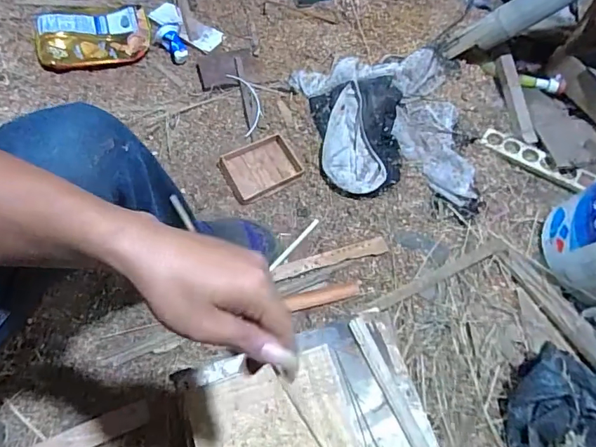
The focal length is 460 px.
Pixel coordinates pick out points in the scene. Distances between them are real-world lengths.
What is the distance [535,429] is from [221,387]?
57.1cm

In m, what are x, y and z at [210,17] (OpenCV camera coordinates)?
(-0.252, -0.589, 1.217)

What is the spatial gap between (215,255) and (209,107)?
0.827 metres

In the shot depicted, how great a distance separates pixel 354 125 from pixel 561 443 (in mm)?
706

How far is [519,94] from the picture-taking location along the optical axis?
126.6 centimetres

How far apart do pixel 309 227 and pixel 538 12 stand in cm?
75.1

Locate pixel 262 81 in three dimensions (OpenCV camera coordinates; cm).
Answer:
(-9.5, -37.3, 114.2)

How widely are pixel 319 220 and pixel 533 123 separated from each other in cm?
66.5

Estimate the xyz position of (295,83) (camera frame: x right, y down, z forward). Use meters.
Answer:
(-0.009, -0.356, 1.115)

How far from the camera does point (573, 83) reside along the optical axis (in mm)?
1241

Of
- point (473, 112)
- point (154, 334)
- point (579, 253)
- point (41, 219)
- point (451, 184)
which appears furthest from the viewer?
point (473, 112)

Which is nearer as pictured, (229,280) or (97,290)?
(229,280)

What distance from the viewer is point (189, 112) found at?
106.3cm

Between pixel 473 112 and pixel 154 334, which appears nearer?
pixel 154 334

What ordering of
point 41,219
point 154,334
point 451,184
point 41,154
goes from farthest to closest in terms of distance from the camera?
1. point 451,184
2. point 154,334
3. point 41,154
4. point 41,219

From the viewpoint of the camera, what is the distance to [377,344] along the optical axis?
0.698 m

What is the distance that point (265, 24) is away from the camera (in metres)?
1.216

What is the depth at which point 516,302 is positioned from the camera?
102.3 cm

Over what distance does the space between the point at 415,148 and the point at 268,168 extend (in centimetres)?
34.1

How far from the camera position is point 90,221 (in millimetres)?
321

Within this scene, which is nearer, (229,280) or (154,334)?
(229,280)

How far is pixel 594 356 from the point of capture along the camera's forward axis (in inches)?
37.49

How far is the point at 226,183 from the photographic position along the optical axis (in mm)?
1018
